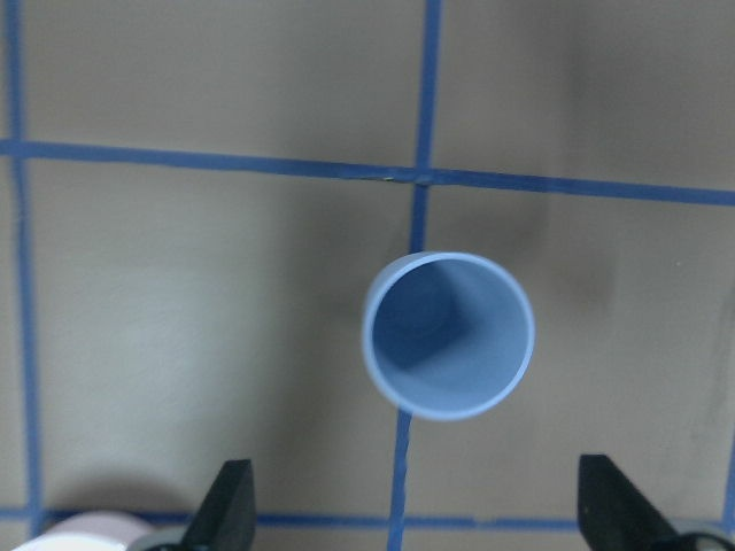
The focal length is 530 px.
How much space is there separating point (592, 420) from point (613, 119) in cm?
20.2

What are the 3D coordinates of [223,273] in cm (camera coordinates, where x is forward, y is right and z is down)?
(33.7, -9.3, -0.2)

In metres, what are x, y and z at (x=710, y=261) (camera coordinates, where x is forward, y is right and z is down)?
(0.358, 0.229, -0.011)

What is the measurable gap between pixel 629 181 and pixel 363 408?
229mm

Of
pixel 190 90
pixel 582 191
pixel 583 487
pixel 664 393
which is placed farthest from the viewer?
pixel 664 393

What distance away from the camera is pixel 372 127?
1.087ft

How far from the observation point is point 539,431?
365 millimetres

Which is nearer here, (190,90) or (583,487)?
(583,487)

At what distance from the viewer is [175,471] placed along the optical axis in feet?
1.153

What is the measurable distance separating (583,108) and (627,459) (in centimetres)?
24.2

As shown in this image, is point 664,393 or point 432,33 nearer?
point 432,33

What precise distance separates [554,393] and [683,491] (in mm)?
126

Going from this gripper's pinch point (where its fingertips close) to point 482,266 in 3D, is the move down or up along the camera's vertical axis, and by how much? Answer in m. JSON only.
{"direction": "up", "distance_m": 0.062}

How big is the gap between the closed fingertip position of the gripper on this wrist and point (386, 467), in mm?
214

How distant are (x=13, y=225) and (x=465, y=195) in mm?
280

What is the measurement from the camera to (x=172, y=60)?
12.51 inches

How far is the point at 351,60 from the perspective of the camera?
32.5 cm

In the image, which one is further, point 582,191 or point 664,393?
point 664,393

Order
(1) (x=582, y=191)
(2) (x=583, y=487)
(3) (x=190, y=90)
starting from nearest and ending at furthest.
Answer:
(2) (x=583, y=487) → (3) (x=190, y=90) → (1) (x=582, y=191)

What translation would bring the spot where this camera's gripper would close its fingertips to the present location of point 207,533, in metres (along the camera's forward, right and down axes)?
(-0.050, -0.046, -0.004)

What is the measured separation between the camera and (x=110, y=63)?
31.6cm

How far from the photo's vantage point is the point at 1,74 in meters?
0.312

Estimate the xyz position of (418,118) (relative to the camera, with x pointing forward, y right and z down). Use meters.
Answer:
(0.333, 0.030, -0.099)

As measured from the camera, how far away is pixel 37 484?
34.6cm

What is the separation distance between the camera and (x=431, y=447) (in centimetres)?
36.2

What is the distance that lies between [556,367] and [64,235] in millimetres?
327

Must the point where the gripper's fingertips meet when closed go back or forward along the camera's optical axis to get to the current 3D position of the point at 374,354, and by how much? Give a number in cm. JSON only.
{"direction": "forward", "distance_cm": 10.3}
